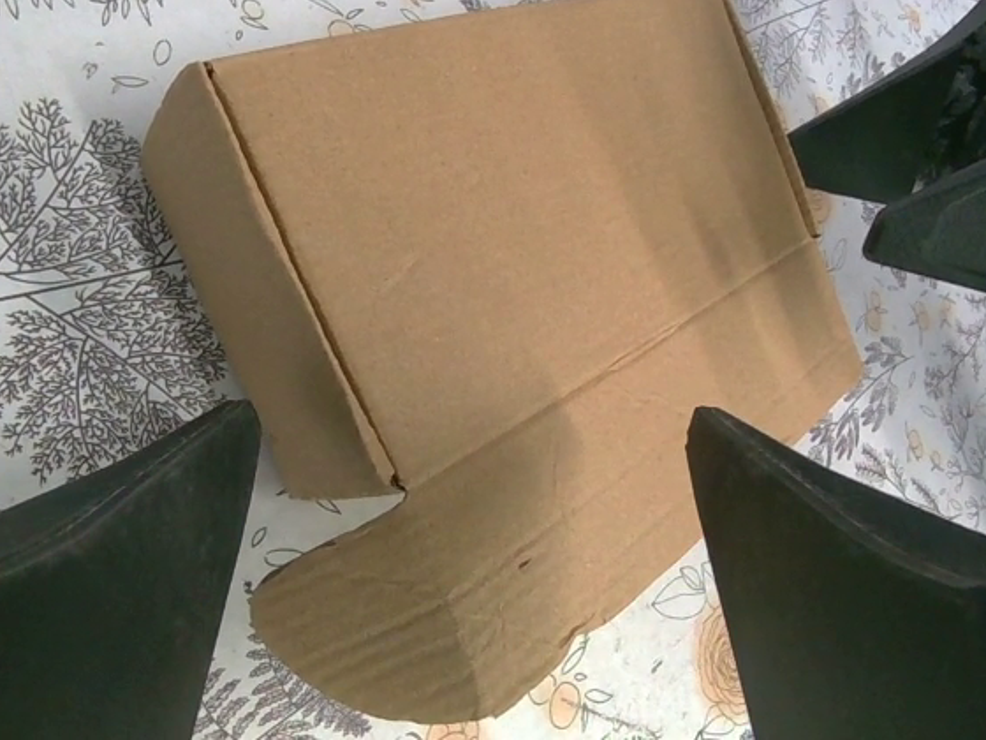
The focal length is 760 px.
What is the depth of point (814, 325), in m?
0.240
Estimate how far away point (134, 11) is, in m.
0.191
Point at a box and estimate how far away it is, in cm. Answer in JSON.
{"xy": [481, 198], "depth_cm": 17.5}
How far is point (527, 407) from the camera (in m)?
0.170
